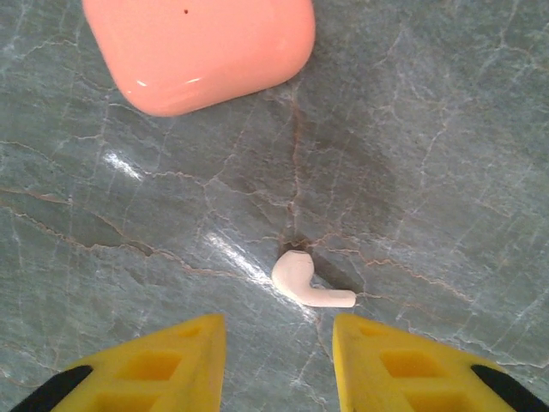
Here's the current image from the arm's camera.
Compute the x-y correction (tool frame, no approach) needed to point the gripper at the white earbud near 294,268. Reply in plain English.

0.5 centimeters to the right and 0.0 centimeters up, then it's aligned.

How far is the white earbud near 294,268 in front of your fingers, counting only the direction they point? Tell me briefly.

I'd say 2.7 centimeters.

